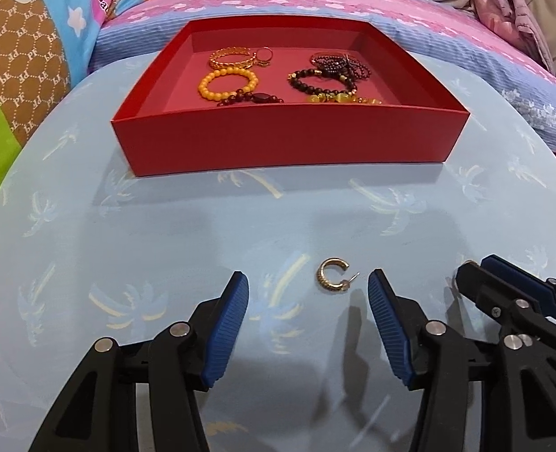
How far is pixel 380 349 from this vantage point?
11.8 centimetres

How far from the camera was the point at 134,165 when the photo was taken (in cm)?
16.6

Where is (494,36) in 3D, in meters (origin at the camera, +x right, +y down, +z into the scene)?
(0.762, -0.668, 0.572)

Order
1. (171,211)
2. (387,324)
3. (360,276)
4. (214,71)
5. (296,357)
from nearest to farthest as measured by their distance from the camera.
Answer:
(387,324) → (296,357) → (360,276) → (171,211) → (214,71)

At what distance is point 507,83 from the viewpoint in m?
0.360

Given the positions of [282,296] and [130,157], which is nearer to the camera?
[282,296]

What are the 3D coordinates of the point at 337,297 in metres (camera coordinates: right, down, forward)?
(0.029, 0.037, 0.134)

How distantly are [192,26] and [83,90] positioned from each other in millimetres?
170

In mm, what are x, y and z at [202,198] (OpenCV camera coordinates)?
(-48, -16, 168)

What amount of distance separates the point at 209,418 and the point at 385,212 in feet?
0.499

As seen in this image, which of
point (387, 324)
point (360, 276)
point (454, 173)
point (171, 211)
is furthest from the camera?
point (454, 173)

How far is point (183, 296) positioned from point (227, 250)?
0.115ft

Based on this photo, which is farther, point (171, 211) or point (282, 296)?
point (171, 211)

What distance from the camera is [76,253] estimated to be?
0.143m

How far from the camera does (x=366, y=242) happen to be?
15.1 cm

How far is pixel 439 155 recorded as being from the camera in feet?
0.594

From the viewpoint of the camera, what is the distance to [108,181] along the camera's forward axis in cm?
17.6

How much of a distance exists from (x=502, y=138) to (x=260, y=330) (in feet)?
1.007

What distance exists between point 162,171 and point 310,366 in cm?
15.0

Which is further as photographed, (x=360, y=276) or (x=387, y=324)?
(x=360, y=276)

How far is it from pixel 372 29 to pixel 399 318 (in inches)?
13.54

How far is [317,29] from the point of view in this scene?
29.0cm

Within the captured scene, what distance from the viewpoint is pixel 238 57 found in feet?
0.956
